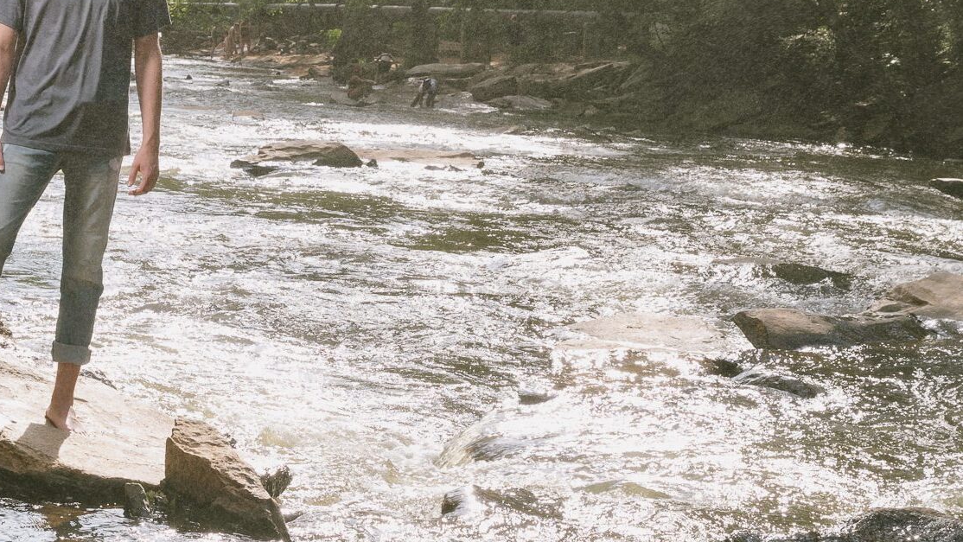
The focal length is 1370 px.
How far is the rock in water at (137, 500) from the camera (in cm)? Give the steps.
Opposite edges: (137, 482), (137, 519)
True size ≈ 11.1 cm
Apparent size = 519 − 482 = 37 px
Distance from the camera = focal length × true size / apparent size = 1370 × 11.1 / 37 = 411.0 cm
